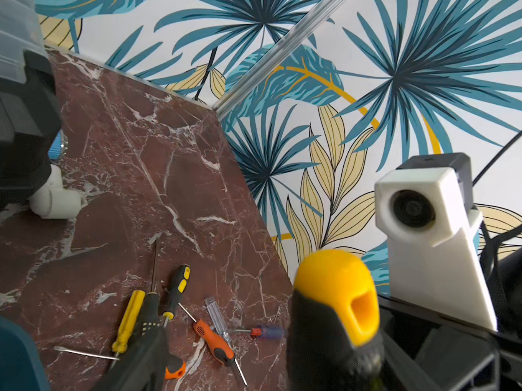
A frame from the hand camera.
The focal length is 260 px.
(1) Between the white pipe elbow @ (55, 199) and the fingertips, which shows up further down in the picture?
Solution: The fingertips
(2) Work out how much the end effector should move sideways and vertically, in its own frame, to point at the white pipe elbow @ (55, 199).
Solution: Left by 23.8 centimetres / down by 5.5 centimetres
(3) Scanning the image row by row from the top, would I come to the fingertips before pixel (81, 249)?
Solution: No
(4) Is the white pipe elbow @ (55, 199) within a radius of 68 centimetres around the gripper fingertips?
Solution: Yes
